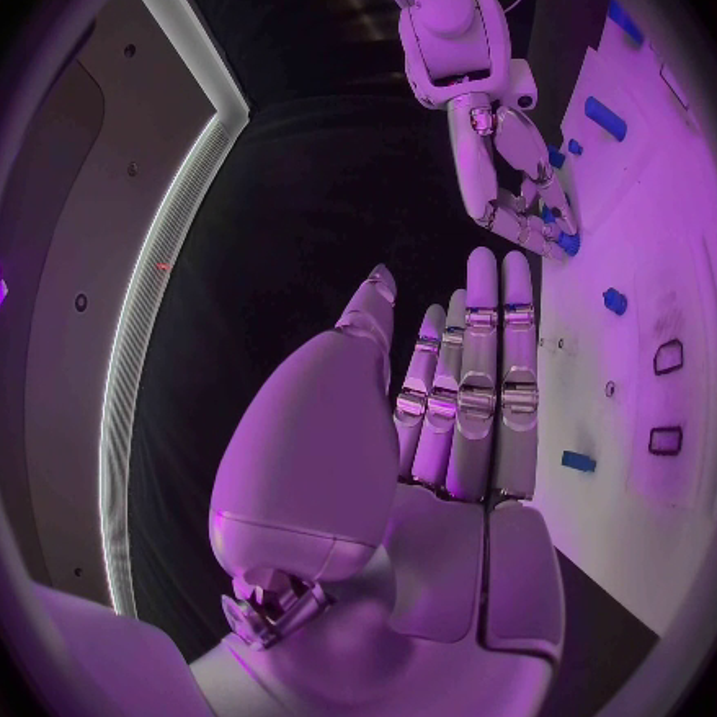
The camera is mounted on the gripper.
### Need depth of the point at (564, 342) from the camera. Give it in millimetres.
176mm from the camera.

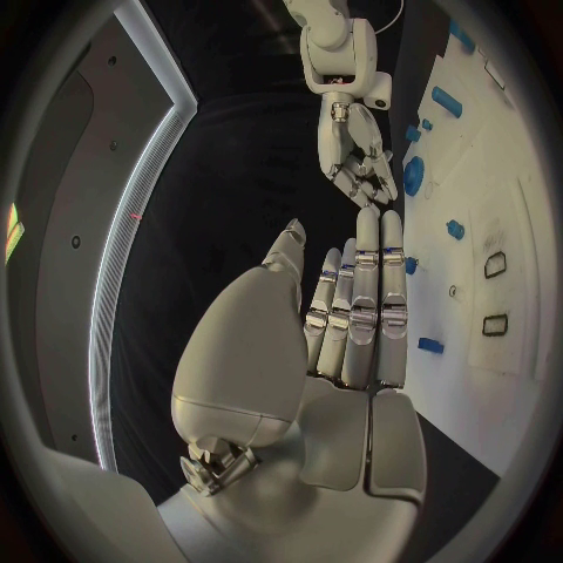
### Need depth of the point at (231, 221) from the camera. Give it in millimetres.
709mm from the camera.

